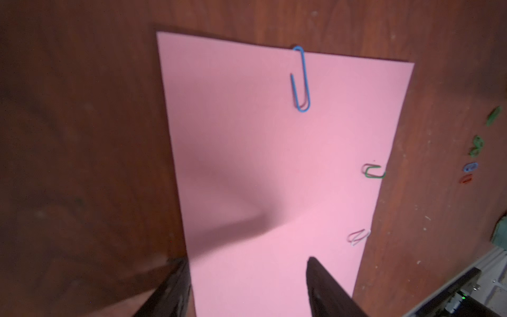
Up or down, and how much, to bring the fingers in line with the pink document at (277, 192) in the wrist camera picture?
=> 2.6 cm up.
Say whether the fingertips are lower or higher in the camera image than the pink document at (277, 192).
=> Lower.
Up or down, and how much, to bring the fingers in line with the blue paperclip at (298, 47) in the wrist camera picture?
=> 9.6 cm up.
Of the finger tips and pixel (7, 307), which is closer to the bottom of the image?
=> Pixel (7, 307).
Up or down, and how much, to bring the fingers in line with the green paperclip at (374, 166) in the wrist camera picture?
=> 2.6 cm up.
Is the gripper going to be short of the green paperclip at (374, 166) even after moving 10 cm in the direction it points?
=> No.
